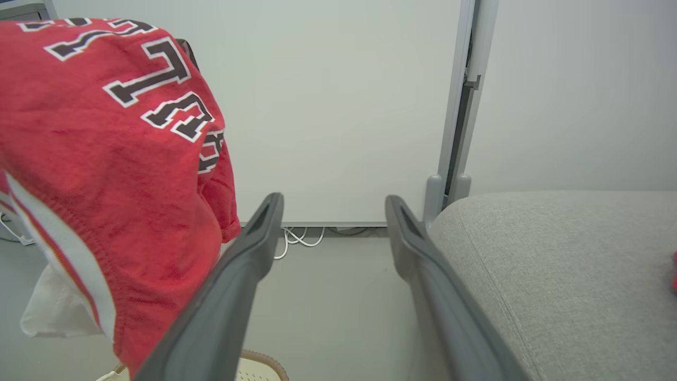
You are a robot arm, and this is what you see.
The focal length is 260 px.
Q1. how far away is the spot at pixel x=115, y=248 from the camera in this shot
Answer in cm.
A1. 11.3cm.

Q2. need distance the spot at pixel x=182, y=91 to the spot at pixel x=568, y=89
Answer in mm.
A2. 796mm

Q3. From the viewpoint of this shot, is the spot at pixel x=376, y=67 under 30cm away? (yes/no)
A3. no

